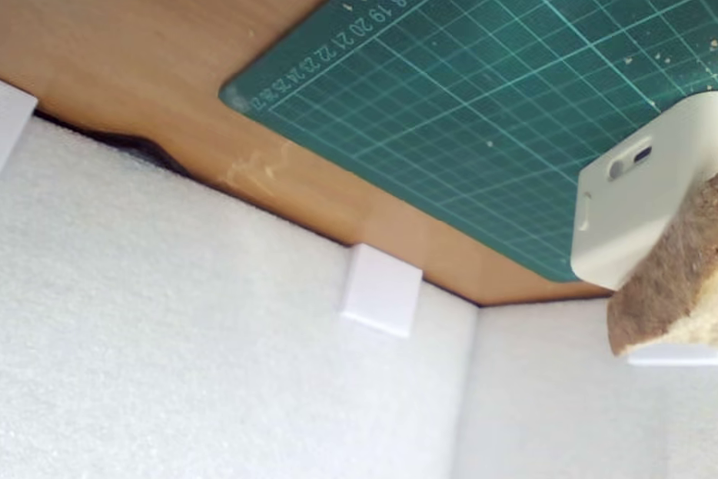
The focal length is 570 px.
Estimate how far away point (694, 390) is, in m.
0.42
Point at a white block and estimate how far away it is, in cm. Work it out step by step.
Pixel: (385, 277)
Edges: (372, 327), (388, 254)
Size in pixels = √((388 - 372)² + (327 - 254)²) = 75 px
Actual size ≈ 6.6 cm
Distance = focal length · actual size / size in pixels = 570 · 6.6 / 75 = 50.2 cm
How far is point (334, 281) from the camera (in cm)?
49.9
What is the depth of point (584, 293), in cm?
50.7
